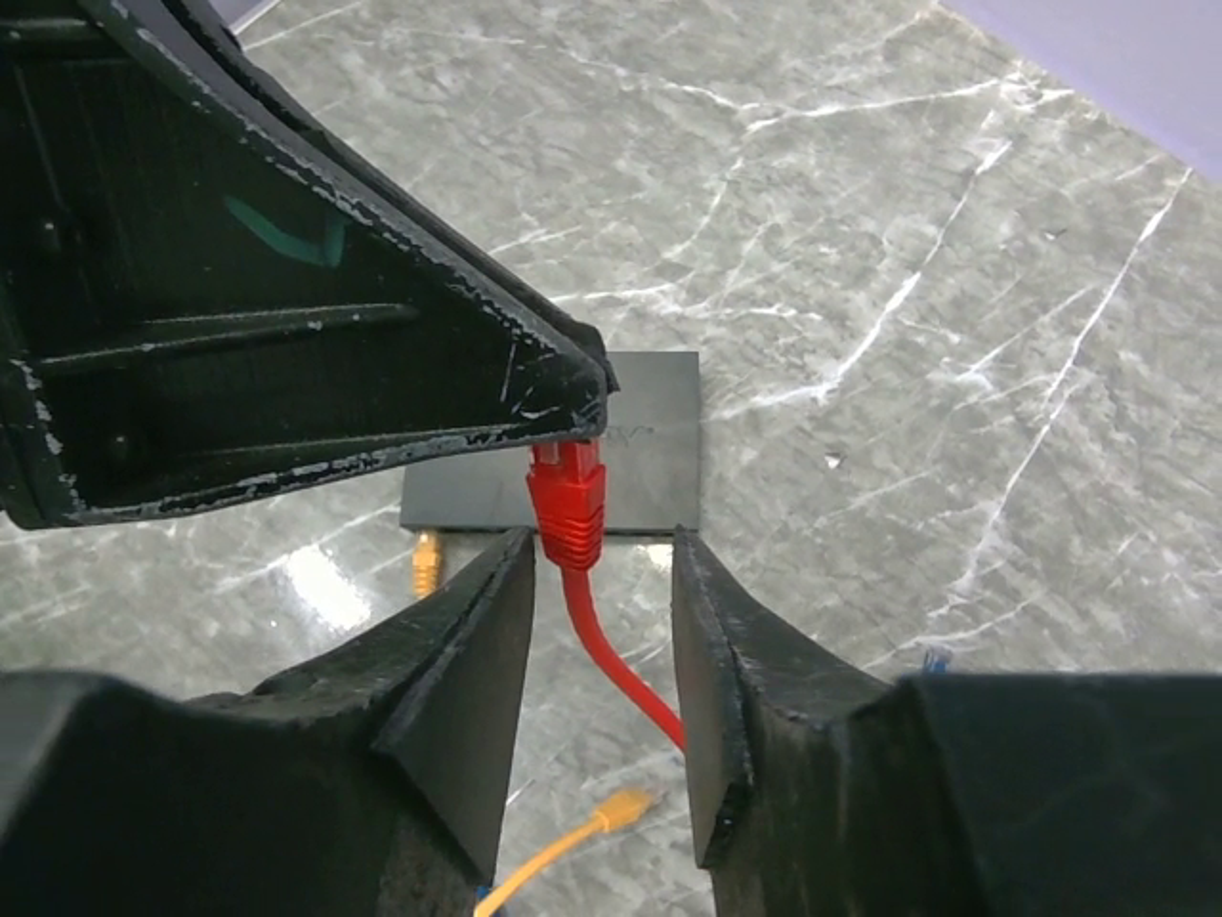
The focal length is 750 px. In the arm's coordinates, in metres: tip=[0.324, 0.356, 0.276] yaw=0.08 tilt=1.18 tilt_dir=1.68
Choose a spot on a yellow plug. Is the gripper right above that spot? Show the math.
Yellow plug: at (426, 562)
Where the gripper would land: (600, 550)
Offset right in the image ≈ -0.121 m
Offset up in the image ≈ 0.037 m
Image right, in the arm's axes = (cos(yaw), sin(yaw)) = (cos(0.08), sin(0.08)) = (0.997, 0.080)
Image up, in the arm's axes = (-sin(yaw), cos(yaw)) = (-0.080, 0.997)
Move = offset right × image right + offset up × image up = -0.121 × (0.997, 0.080) + 0.037 × (-0.080, 0.997) = (-0.124, 0.027) m
New position = tip + move = (0.324, 0.356) + (-0.124, 0.027) = (0.200, 0.383) m
Length of the move = √((-0.124)² + 0.027²) = 0.127 m
Lined up (within 0.02 m)? 0.127 ≥ 0.02, so no
